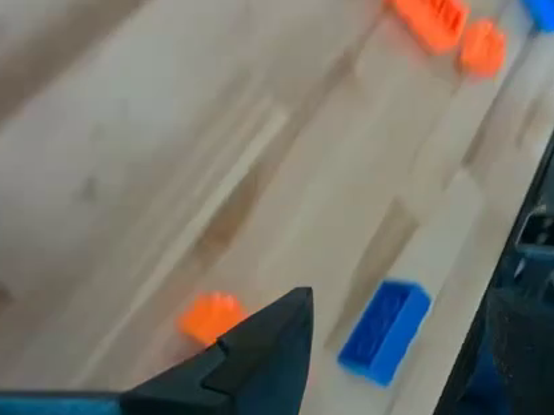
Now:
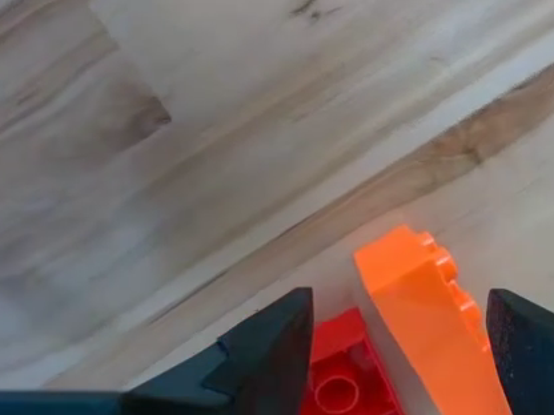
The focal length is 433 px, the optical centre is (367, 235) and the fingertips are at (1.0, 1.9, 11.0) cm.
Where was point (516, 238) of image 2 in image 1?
[267, 274]
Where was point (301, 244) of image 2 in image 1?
[141, 330]
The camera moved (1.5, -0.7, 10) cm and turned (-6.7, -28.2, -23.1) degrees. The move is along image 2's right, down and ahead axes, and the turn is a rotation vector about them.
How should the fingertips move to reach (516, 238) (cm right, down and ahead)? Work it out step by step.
Match in image 1: (267, 274)
Lens distortion: small
Corrected for the turn = (267, 274) rotated by (6.7, 28.2, 23.1) degrees = (482, 225)
Shift in x = 482 - 516 = -34 px
Pixels from centre = 482 - 367 = 115 px
Depth = (focal length × move right - pixels from centre × move ahead) / shift = (433 × 1.5 - 115 × 10) / (-34) = (649.5 - 1150) / (-34) = -500.5 / (-34) = 14.7 cm
Right of the camera = (x - centre x) × depth / focal length = (516 - 367) × 14.7 / 433 = 5.1 cm
Down from the camera = (y - centre y) × depth / focal length = (238 - 235) × 14.7 / 433 = 0.1 cm
From the fingertips = (right, down, depth) - fingertips = (5.1, 0.1, 14.7) - (1.0, 1.9, 11.0) = (4.1, -1.8, 3.7) cm
Between the fingers? no
